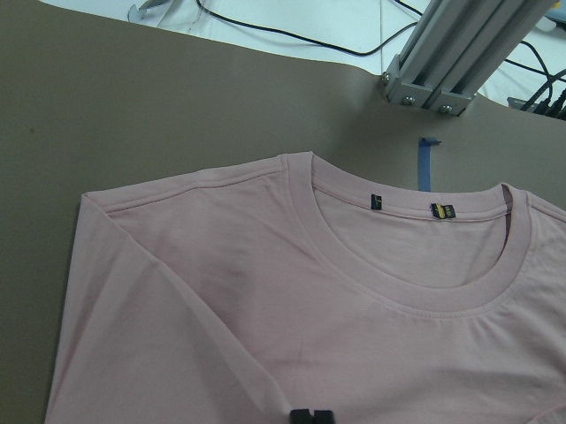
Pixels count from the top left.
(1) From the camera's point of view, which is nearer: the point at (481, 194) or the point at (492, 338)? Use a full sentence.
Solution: Between the point at (481, 194) and the point at (492, 338), the one closer to the camera is the point at (492, 338).
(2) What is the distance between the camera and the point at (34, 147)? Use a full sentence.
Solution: The point at (34, 147) is at a depth of 26.5 centimetres.
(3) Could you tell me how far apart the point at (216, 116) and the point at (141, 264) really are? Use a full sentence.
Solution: The straight-line distance between the point at (216, 116) and the point at (141, 264) is 12.2 centimetres.
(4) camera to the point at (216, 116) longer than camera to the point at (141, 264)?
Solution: yes
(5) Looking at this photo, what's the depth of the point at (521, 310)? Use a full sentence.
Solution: Relative to the camera, the point at (521, 310) sits at a depth of 28.0 centimetres.
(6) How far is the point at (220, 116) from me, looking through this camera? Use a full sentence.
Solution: The camera sees the point at (220, 116) at a depth of 30.3 centimetres.
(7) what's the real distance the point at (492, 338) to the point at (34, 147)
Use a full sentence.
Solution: Measured in 3D, the distance from the point at (492, 338) to the point at (34, 147) is 32.1 centimetres.
